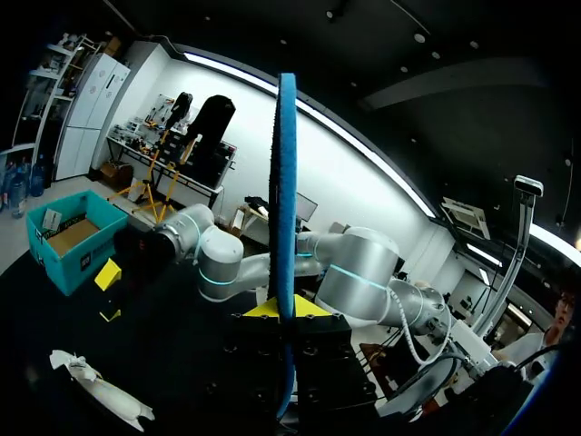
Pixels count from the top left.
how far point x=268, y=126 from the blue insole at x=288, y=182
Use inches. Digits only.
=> 126.9
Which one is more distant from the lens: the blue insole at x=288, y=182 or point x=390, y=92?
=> point x=390, y=92
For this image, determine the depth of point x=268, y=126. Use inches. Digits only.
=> 113.0
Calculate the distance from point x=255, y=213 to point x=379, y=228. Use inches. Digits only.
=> 106.9
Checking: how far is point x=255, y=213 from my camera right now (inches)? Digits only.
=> 104.1
